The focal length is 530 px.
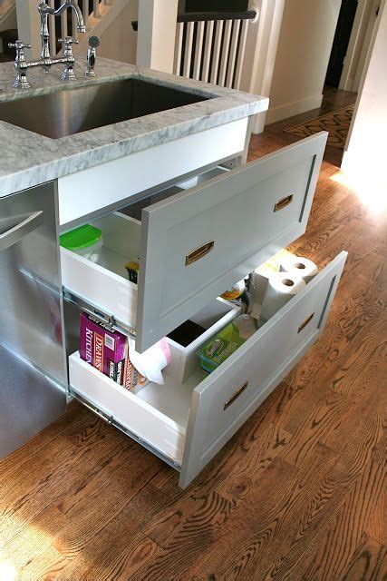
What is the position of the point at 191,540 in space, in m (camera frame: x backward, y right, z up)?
(-1.24, 0.00, -0.58)

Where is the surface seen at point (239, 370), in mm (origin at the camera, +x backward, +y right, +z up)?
(-1298, 113, -196)

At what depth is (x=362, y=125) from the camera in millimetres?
3578

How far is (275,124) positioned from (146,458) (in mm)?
3694

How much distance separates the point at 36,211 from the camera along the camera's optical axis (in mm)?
1123

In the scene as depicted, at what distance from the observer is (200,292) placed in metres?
1.29

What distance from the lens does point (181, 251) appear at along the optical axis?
1118 mm

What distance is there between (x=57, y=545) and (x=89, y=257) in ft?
2.41

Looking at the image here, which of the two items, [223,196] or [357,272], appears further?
[357,272]

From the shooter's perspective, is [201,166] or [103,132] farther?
[201,166]

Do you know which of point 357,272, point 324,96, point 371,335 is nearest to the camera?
point 371,335

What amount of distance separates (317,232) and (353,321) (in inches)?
31.9

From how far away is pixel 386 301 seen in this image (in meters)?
2.27

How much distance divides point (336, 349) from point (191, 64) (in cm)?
245

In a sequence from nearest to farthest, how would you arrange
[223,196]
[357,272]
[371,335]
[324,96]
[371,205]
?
[223,196] < [371,335] < [357,272] < [371,205] < [324,96]

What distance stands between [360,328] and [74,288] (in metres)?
1.23

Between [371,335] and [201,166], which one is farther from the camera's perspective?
[371,335]

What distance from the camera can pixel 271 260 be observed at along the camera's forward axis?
7.98ft

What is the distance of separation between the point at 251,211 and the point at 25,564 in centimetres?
96

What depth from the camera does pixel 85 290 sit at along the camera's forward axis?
1270mm

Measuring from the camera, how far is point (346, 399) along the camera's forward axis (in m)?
1.72

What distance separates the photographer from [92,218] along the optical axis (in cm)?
129

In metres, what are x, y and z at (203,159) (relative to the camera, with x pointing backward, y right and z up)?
(-1.58, 0.03, 0.39)
